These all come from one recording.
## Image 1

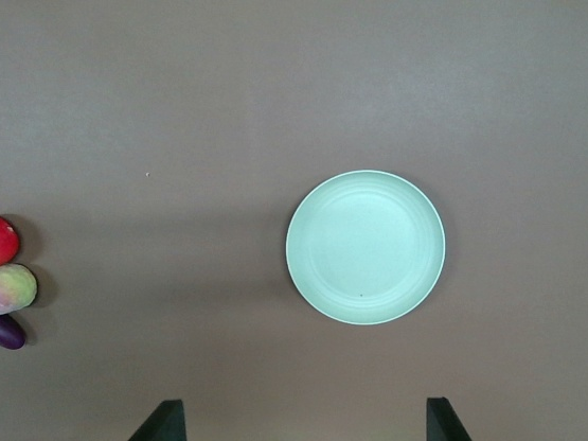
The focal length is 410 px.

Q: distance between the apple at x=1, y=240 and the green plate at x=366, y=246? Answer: Approx. 51.1 centimetres.
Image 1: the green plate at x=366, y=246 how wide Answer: Approx. 22.7 centimetres.
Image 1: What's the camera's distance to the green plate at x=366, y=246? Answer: Approx. 59.9 centimetres.
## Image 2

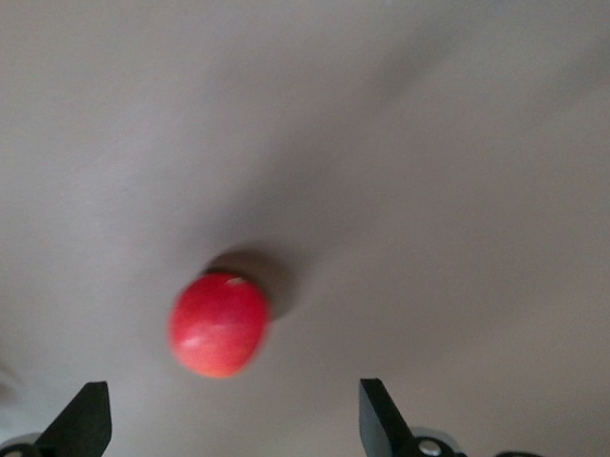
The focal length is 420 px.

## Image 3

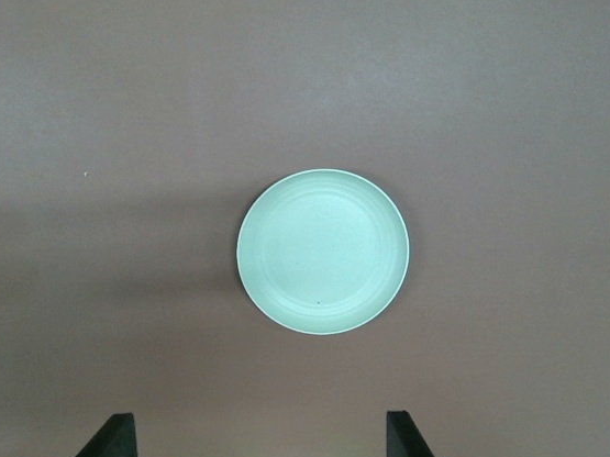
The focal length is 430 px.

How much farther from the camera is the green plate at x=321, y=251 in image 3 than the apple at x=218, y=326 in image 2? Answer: 28.4 centimetres.
